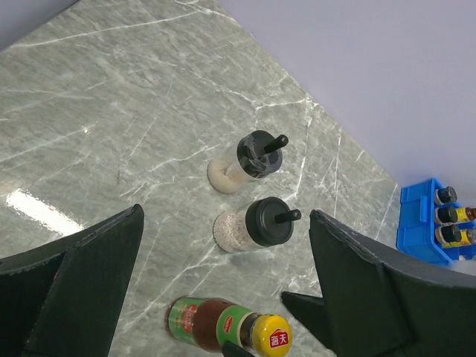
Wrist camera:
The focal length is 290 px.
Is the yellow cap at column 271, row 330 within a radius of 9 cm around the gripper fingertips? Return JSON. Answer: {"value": false}
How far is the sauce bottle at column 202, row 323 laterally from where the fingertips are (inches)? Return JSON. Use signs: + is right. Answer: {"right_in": -1.1}
